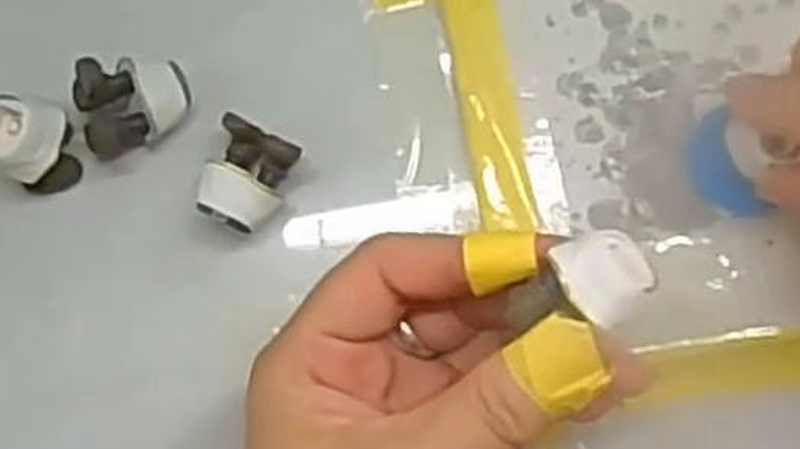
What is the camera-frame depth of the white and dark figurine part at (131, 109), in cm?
30.3
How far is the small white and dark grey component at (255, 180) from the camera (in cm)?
30.0
